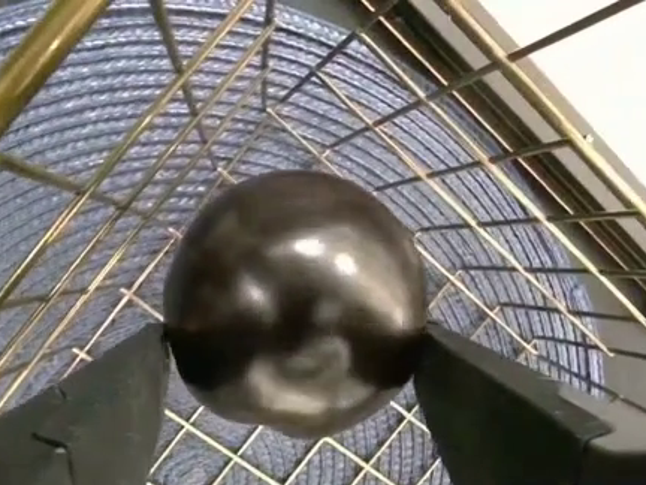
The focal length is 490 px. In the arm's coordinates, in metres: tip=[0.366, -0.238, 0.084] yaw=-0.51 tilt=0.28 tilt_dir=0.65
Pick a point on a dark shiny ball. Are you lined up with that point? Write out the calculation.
Dark shiny ball: pixel (295, 304)
Where the gripper would land: (302, 348)
Error right in the picture: about -0.006 m
Error up in the picture: about 0.014 m
Picture right, in the arm's axes = (cos(yaw), sin(yaw)) = (cos(-0.51), sin(-0.51)) = (0.873, -0.488)
Picture up, in the arm's axes = (-sin(yaw), cos(yaw)) = (0.488, 0.873)
Move = error right * picture right + error up * picture up = -0.006 * (0.873, -0.488) + 0.014 * (0.488, 0.873) = (0.002, 0.015) m
Target = tip + move = (0.366, -0.238) + (0.002, 0.015) = (0.368, -0.223) m
Length of the move = sqrt(0.002^2 + 0.015^2) = 0.015 m
Lined up (within 0.02 m)? 0.015 < 0.02, so yes
